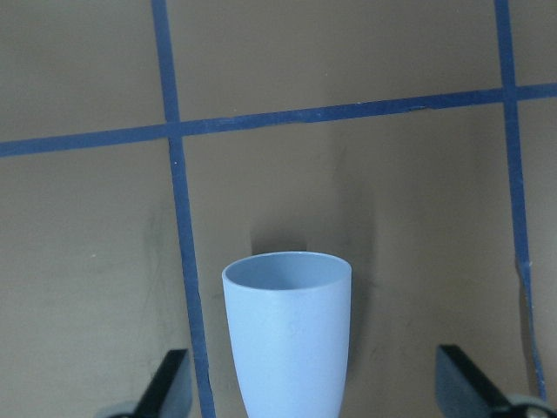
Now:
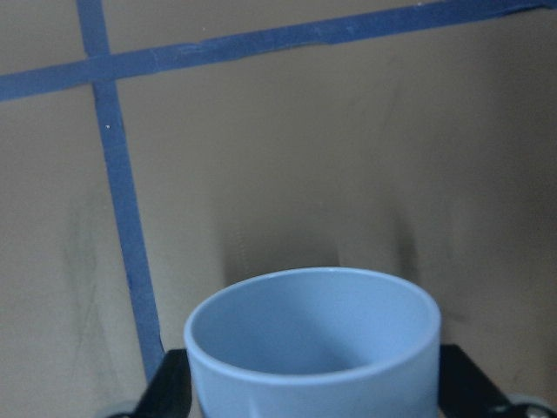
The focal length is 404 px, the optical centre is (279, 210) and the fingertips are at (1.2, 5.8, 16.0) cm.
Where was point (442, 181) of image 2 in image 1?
[368, 204]
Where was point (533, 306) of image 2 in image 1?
[419, 280]
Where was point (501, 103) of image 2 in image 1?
[404, 160]
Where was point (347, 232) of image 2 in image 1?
[312, 232]
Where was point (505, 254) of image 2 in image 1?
[404, 248]
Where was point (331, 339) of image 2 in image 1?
[298, 285]
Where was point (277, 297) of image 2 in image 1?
[270, 268]
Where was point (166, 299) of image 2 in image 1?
[203, 267]
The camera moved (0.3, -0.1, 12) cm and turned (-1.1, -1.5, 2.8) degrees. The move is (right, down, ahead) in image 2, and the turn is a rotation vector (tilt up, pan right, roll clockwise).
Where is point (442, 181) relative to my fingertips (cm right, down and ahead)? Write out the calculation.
In image 1: (368, 204)
Lens distortion: small
With the camera's turn undone = (368, 204) rotated by (1.1, 1.5, -2.8) degrees = (379, 192)
Disparity in x = 379 − 442 = -63 px
Pixels from centre = 379 − 279 = 100 px
Depth = (focal length × move right − pixels from centre × move ahead) ÷ disparity = (404 × 0.3 − 100 × 12) ÷ (-63) = (121.2 − 1200) ÷ (-63) = -1078.8 ÷ (-63) = 17.1 cm
Right of the camera = (x − centre x) × depth ÷ focal length = (442 − 279) × 17.1 ÷ 404 = 6.9 cm
Down from the camera = (y − centre y) × depth ÷ focal length = (181 − 210) × 17.1 ÷ 404 = -1.2 cm
From the fingertips = (right, down, depth) − fingertips = (6.9, -1.2, 17.1) − (1.2, 5.8, 16.0) = (5.7, -7.0, 1.1) cm
Would closing now pinch that exact spot? no
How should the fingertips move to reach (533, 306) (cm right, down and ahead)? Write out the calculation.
In image 1: (419, 280)
Lens distortion: small
With the camera's turn undone = (419, 280) rotated by (1.1, 1.5, -2.8) degrees = (434, 265)
Disparity in x = 434 − 533 = -99 px
Pixels from centre = 434 − 279 = 155 px
Depth = (focal length × move right − pixels from centre × move ahead) ÷ disparity = (404 × 0.3 − 155 × 12) ÷ (-99) = (121.2 − 1860) ÷ (-99) = -1738.8 ÷ (-99) = 17.6 cm
Right of the camera = (x − centre x) × depth ÷ focal length = (533 − 279) × 17.6 ÷ 404 = 11.1 cm
Down from the camera = (y − centre y) × depth ÷ focal length = (306 − 210) × 17.6 ÷ 404 = 4.2 cm
From the fingertips = (right, down, depth) − fingertips = (11.1, 4.2, 17.6) − (1.2, 5.8, 16.0) = (9.9, -1.6, 1.6) cm
Would closing now pinch that exact spot? no
